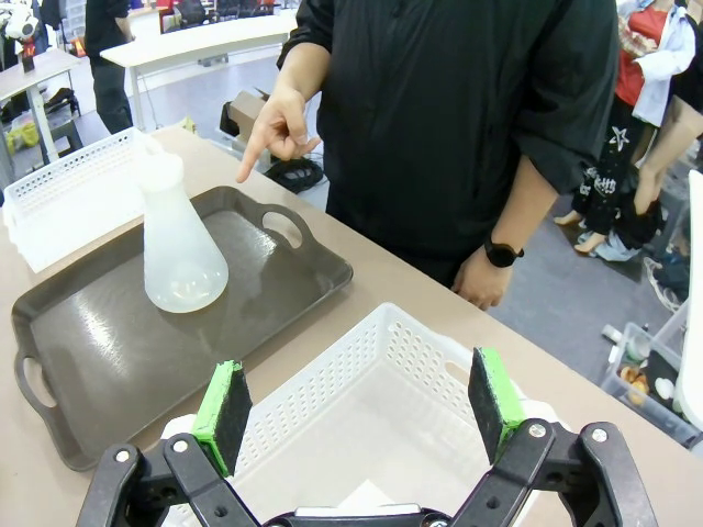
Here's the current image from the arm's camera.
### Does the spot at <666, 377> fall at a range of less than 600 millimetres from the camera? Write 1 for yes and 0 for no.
0

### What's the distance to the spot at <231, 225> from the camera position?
571 millimetres

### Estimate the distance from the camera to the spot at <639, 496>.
68 millimetres

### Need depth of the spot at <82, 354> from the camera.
387 millimetres

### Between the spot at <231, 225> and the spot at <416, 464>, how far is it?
416 millimetres

